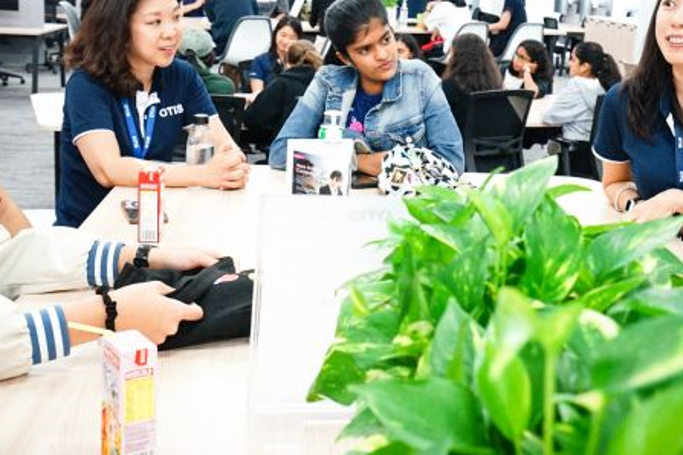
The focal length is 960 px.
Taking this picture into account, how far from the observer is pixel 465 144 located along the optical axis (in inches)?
184

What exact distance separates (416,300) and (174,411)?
0.63 metres

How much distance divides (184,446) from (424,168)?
1337mm

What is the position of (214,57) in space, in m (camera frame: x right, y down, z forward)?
(-1.11, -1.49, 8.32)

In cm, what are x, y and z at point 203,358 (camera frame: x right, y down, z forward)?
(-23, 21, 160)

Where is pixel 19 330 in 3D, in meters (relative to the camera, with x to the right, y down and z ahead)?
(-0.49, 0.16, 1.48)

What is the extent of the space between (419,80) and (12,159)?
15.0 feet

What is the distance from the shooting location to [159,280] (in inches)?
70.1

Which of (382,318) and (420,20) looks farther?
(420,20)

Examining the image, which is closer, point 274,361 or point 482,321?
point 482,321

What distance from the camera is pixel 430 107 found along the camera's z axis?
3.04 m

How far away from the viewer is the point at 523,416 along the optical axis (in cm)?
57

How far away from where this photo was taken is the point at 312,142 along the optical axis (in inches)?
93.8

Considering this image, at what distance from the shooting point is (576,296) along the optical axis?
34.2 inches

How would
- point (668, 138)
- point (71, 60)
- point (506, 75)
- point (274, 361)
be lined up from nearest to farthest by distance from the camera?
point (274, 361) < point (668, 138) < point (71, 60) < point (506, 75)

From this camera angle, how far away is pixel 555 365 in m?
0.64

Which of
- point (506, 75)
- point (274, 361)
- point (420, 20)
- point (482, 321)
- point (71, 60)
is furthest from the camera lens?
point (420, 20)

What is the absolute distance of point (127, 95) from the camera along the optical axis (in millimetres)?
2923

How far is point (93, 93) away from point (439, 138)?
1.08 m

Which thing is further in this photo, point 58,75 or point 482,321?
point 58,75

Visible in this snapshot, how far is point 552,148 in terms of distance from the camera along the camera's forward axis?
5.14 metres

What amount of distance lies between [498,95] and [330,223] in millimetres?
3349

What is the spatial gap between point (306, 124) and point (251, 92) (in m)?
3.45
